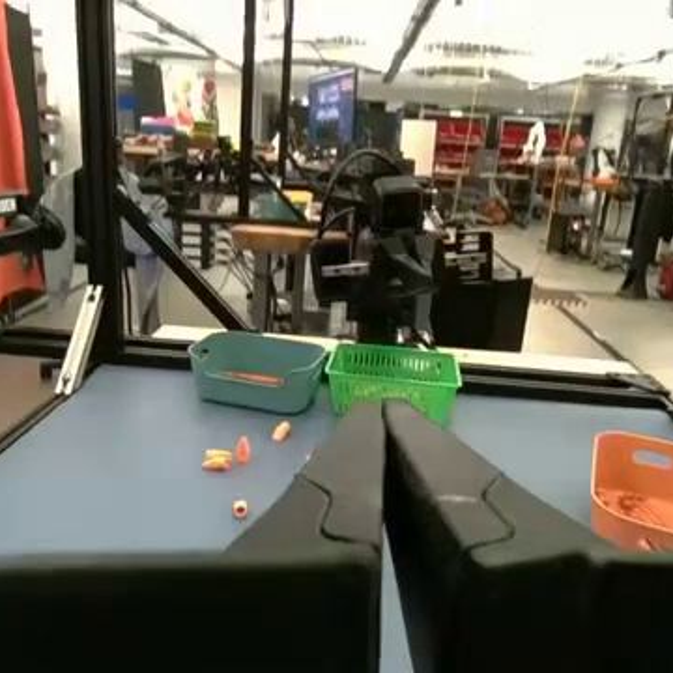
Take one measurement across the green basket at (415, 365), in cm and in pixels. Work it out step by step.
Physical size ≈ 14.3 cm
Edge pixels: (329, 376), (457, 390)
Size in pixels = √((457 − 329)² + (390 − 376)²) = 129 px
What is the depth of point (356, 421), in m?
0.10
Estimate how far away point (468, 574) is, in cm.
5.9
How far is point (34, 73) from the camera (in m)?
3.45
